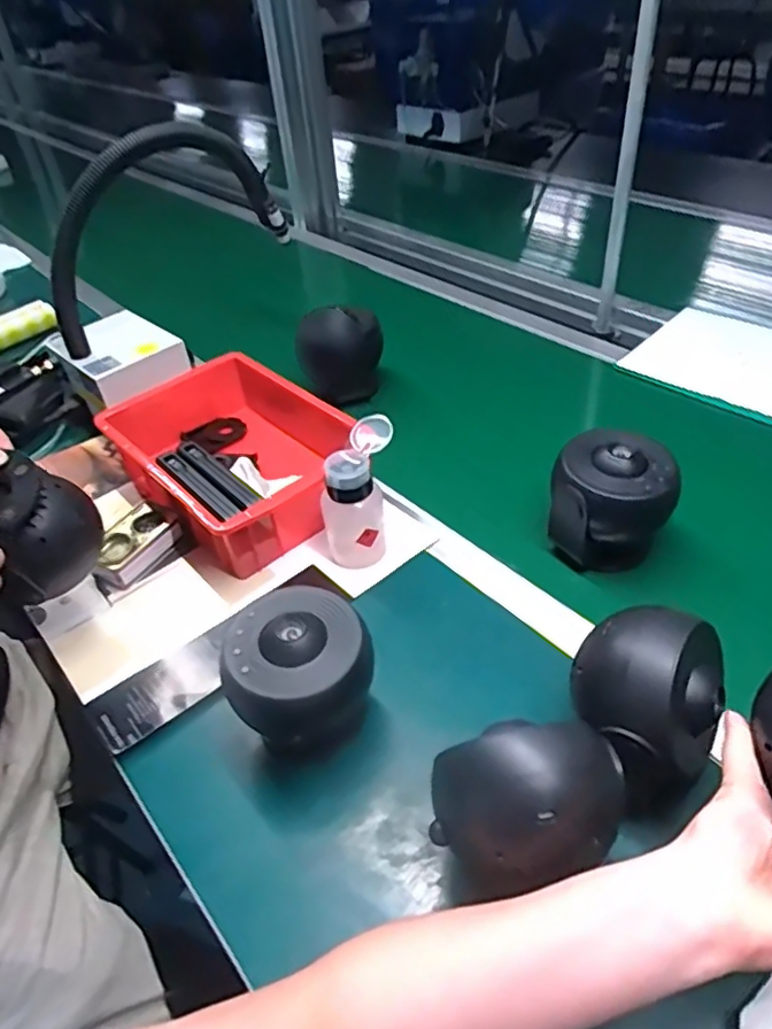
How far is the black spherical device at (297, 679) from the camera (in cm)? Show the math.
Edge pixels: (296, 585), (296, 752)
Real size ~ 13.5 cm
Size in pixels = 752 - 585 = 167 px
Focal length ~ 680 px
Depth = focal length * real size / size in pixels = 680 * 13.5 / 167 = 55.0 cm
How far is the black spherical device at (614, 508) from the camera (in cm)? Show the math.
Edge pixels: (614, 429), (614, 572)
Real size ~ 14.3 cm
Size in pixels = 572 - 429 = 143 px
Depth = focal length * real size / size in pixels = 680 * 14.3 / 143 = 68.0 cm
